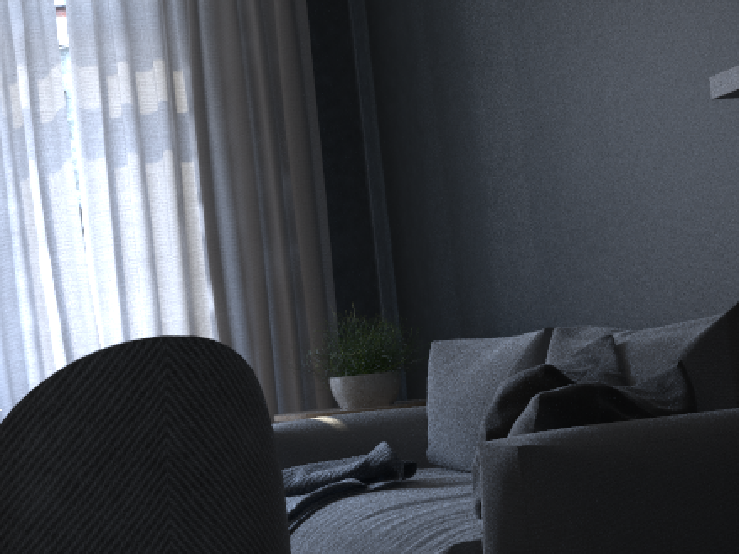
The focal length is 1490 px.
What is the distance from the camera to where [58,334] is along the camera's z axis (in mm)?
5446

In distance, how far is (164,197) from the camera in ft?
18.3

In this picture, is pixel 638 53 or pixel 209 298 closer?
pixel 638 53

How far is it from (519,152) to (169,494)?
268 centimetres

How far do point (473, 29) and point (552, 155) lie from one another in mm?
693

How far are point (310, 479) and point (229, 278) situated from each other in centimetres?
174

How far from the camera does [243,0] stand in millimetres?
5772

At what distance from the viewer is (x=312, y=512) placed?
3794mm

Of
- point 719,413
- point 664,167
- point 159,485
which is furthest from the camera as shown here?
point 664,167

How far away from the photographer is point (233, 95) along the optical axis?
224 inches

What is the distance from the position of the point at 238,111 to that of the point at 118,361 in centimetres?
372

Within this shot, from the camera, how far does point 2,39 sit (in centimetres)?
544

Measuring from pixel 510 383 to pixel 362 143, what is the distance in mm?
3190

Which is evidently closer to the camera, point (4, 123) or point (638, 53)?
point (638, 53)

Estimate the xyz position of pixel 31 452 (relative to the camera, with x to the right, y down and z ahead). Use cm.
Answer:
(-47, 24, 204)

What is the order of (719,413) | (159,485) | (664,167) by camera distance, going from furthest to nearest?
(664,167), (719,413), (159,485)

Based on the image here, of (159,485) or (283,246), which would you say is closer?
(159,485)

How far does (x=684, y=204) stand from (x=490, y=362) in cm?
68

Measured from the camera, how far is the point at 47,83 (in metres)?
5.49

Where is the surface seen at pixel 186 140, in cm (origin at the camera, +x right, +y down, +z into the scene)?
(-70, -52, 562)

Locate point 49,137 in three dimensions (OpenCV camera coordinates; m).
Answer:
(-1.19, -0.52, 5.46)

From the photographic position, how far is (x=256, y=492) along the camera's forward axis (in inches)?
87.6

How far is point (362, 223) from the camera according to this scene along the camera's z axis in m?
6.02
